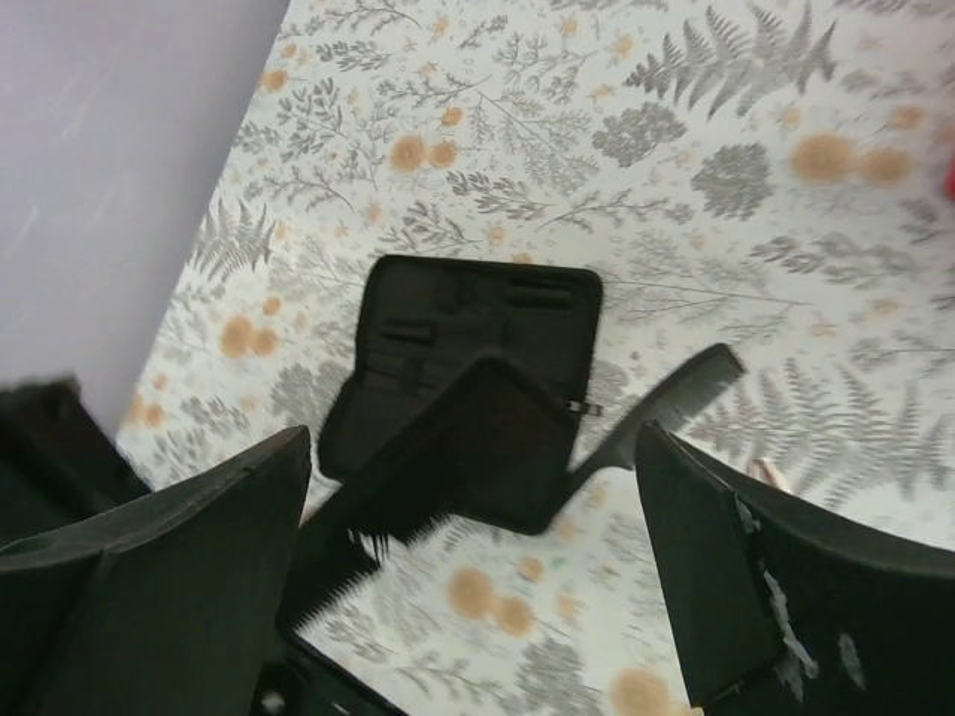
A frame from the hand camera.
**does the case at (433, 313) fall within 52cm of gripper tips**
yes

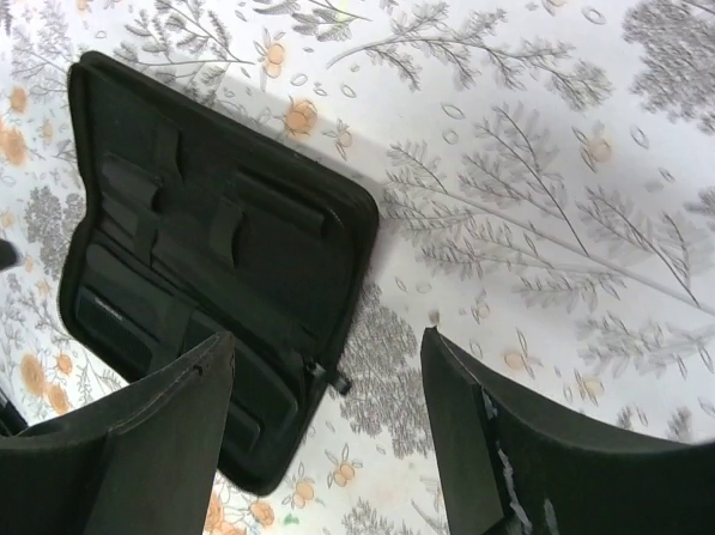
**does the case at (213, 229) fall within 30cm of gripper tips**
yes

